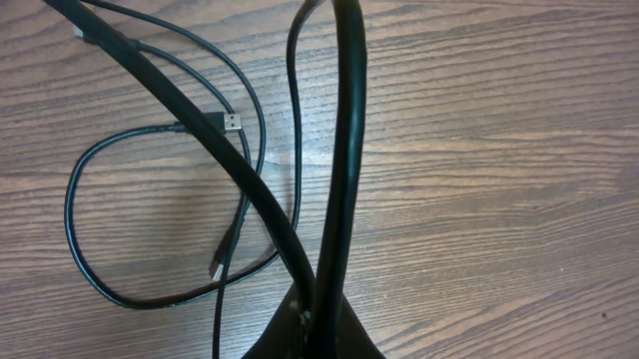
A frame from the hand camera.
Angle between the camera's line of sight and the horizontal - 77°
